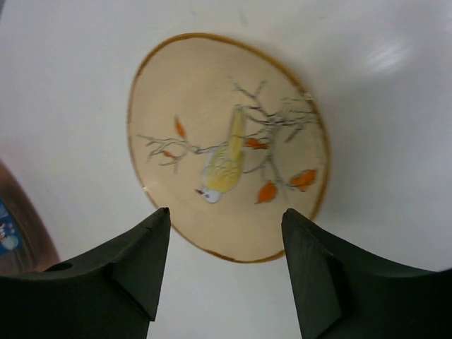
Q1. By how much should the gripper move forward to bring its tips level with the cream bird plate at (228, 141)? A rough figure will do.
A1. 4 inches.

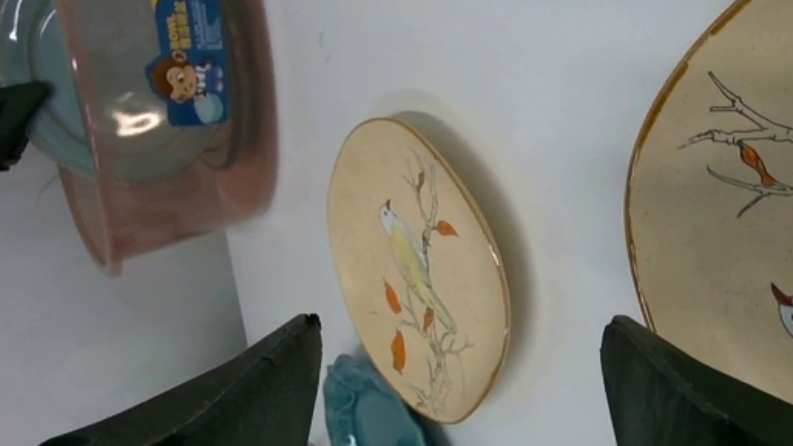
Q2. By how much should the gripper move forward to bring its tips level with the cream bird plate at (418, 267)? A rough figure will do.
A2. 7 inches.

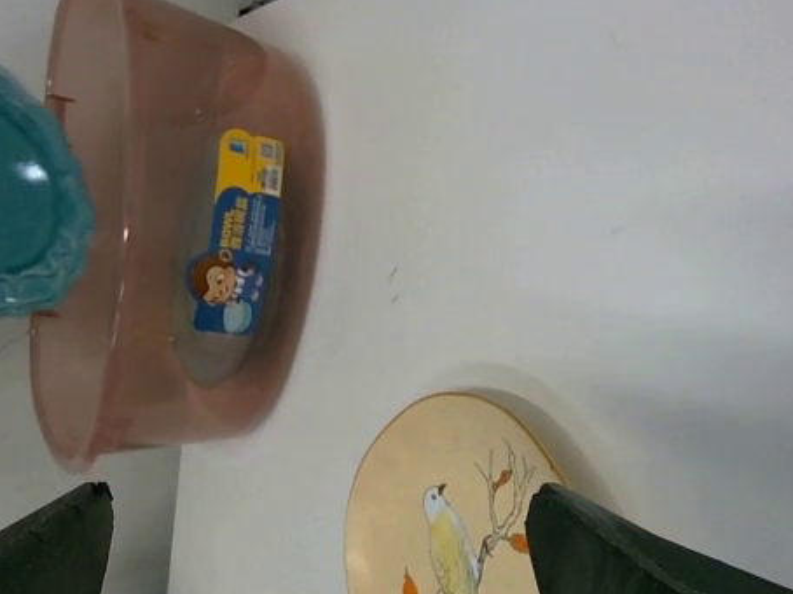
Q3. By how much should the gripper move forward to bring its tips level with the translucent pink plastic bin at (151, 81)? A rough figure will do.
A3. 14 inches.

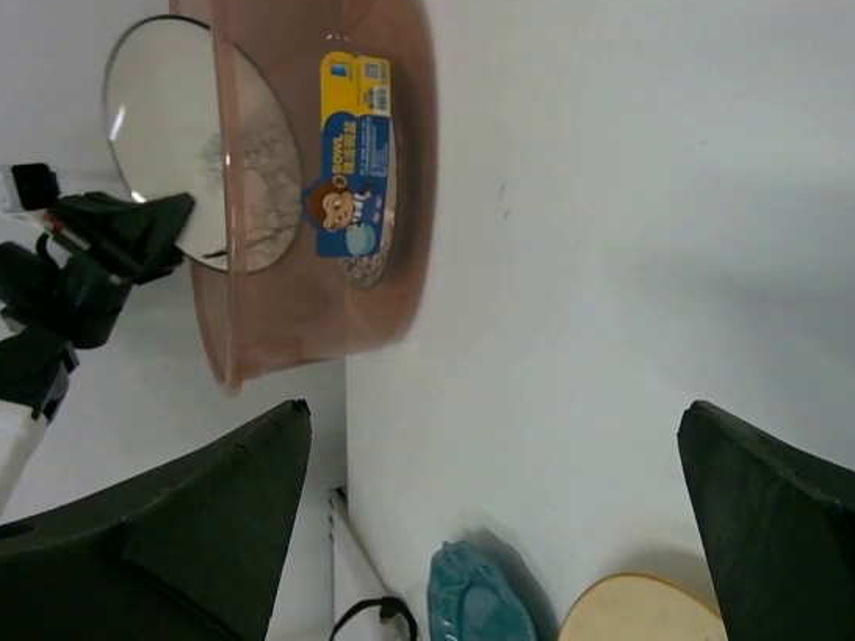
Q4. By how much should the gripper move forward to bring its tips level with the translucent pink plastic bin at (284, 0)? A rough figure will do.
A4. 14 inches.

